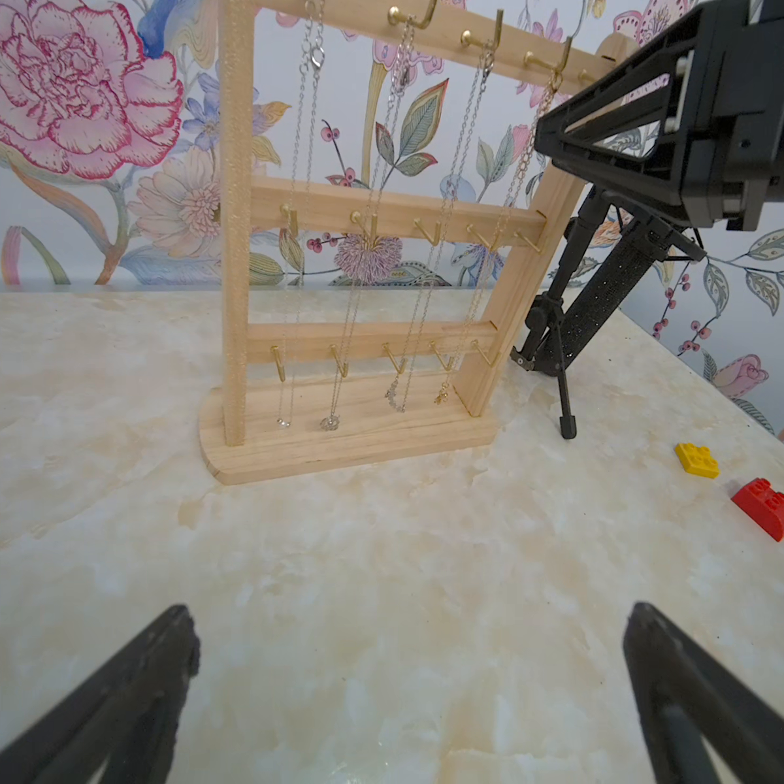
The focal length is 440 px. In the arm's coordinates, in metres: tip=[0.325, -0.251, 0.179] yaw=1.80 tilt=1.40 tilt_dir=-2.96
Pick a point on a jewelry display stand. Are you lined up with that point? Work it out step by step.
Jewelry display stand: at (238, 272)
Spot straight below the gripper: below the image
Error right in the image ≈ -0.090 m
Error up in the image ≈ 0.175 m
Image right, in the arm's axes = (cos(yaw), sin(yaw)) = (cos(1.80), sin(1.80)) = (-0.227, 0.974)
Image up, in the arm's axes = (-sin(yaw), cos(yaw)) = (-0.974, -0.227)
Move = error right × image right + error up × image up = -0.090 × (-0.227, 0.974) + 0.175 × (-0.974, -0.227) = (-0.150, -0.127) m
New position = tip + move = (0.325, -0.251) + (-0.150, -0.127) = (0.175, -0.378) m
Distance to move = √((-0.150)² + (-0.127)²) = 0.197 m
Lined up (within 0.02 m)? 0.197 ≥ 0.02, so no
